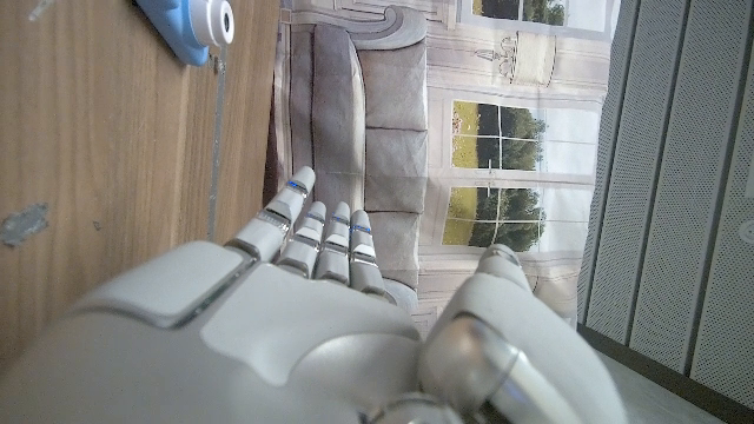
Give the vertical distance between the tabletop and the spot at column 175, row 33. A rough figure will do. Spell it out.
two centimetres
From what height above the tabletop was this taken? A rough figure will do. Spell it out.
fifteen centimetres
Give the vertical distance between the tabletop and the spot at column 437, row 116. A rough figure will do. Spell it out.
thirty-eight centimetres
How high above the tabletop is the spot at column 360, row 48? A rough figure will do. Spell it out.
eighteen centimetres
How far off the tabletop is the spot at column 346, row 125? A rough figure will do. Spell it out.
seventeen centimetres
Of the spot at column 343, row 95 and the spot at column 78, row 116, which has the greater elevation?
the spot at column 343, row 95
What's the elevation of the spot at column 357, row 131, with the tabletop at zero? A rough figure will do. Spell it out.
twenty centimetres
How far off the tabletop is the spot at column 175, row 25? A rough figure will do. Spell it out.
two centimetres
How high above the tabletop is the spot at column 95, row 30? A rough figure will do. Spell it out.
zero centimetres
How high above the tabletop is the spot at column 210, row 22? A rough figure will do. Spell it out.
four centimetres
